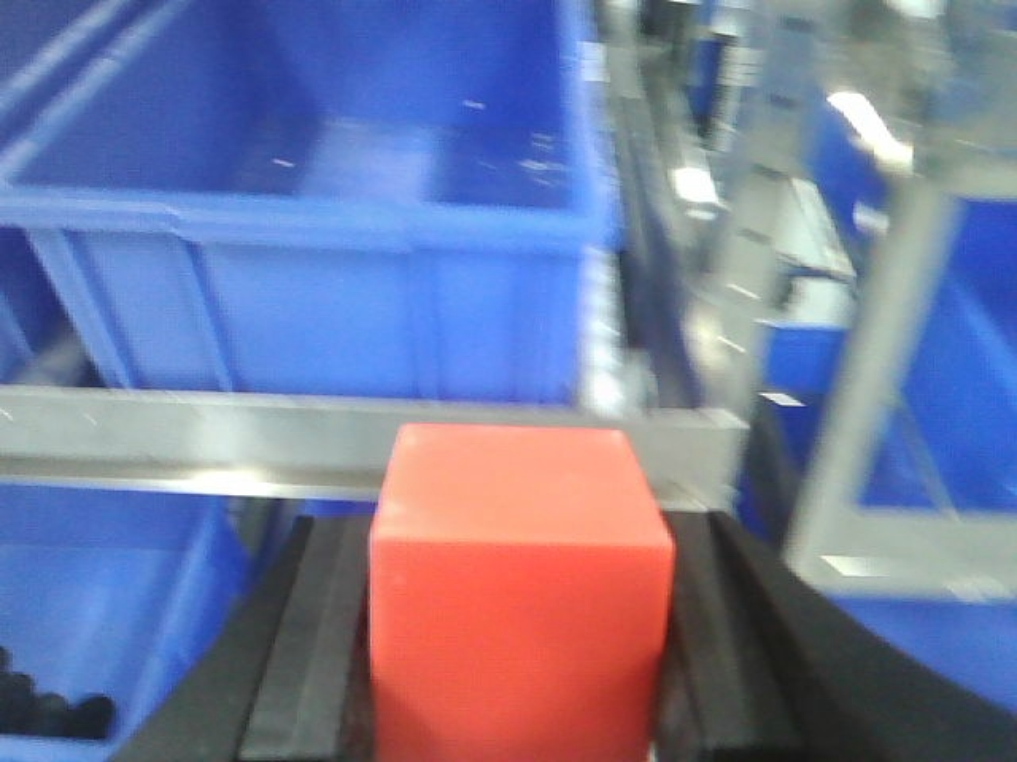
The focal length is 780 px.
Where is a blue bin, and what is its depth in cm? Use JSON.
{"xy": [248, 238], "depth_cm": 46.6}
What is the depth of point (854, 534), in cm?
70.8
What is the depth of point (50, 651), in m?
0.98
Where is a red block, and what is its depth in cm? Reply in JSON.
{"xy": [525, 548], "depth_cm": 8.3}
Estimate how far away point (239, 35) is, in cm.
83.0
